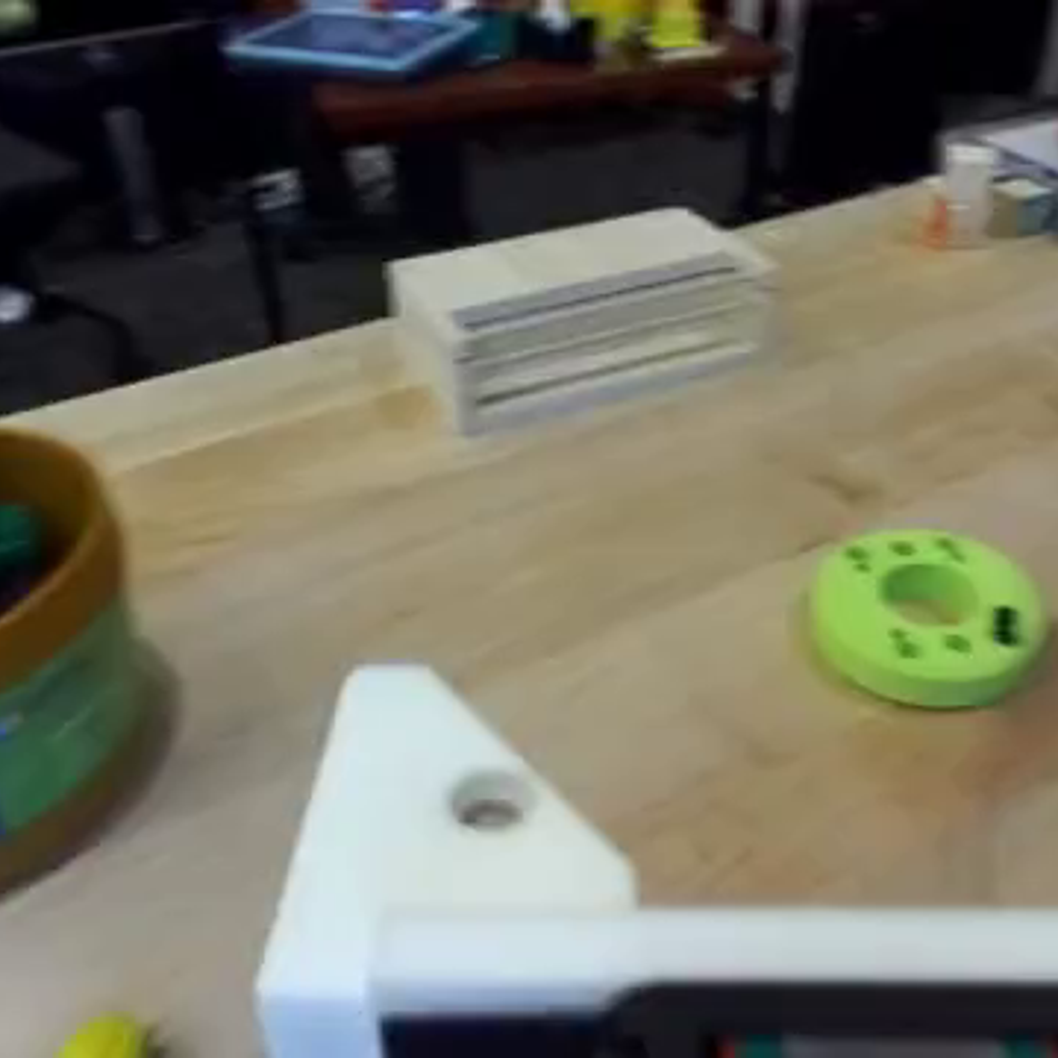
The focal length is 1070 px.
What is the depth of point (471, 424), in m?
0.541
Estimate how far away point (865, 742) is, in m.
0.380
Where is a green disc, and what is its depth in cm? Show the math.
Location: (924, 601)
Edges: (812, 618), (1044, 618)
Size in pixels = 1044 - 812 = 232 px
True size ≈ 8.6 cm
Depth = focal length · true size / size in pixels = 1070 · 8.6 / 232 = 39.7 cm
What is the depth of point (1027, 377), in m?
0.585
